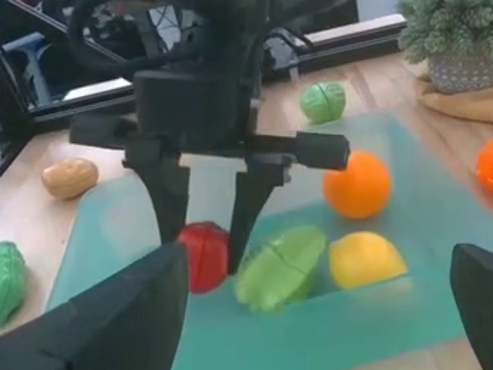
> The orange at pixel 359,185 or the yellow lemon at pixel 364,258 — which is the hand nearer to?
The yellow lemon sits closer.
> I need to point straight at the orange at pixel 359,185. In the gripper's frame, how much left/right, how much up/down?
Aligning the claw with the orange at pixel 359,185 in the end effector's frame takes 4.7 cm to the right and 6.4 cm down.
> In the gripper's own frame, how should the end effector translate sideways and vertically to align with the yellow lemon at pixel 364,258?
It's 4.1 cm to the right and 8.7 cm down in the gripper's frame.
